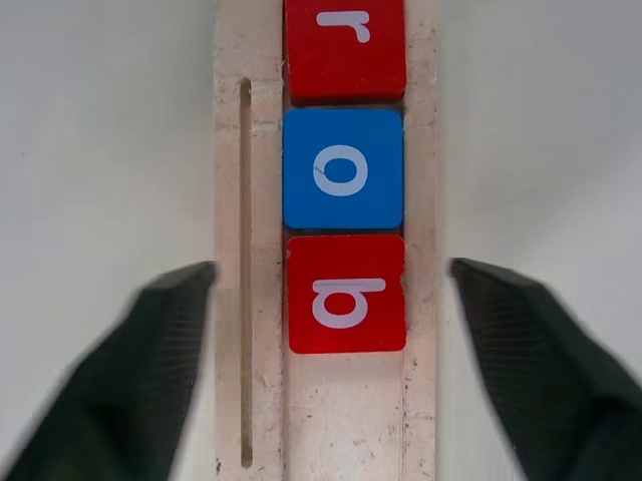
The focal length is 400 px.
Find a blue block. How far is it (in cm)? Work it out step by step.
Position in the image: (342, 154)
Edge pixels: (283, 169), (402, 169)
Apparent span = 402 - 283 = 119 px
True span ≈ 3.0 cm
Depth = focal length × true span / apparent span = 400 × 3.0 / 119 = 10.1 cm
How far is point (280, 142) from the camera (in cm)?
10.4
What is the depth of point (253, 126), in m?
0.105
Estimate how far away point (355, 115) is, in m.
0.099
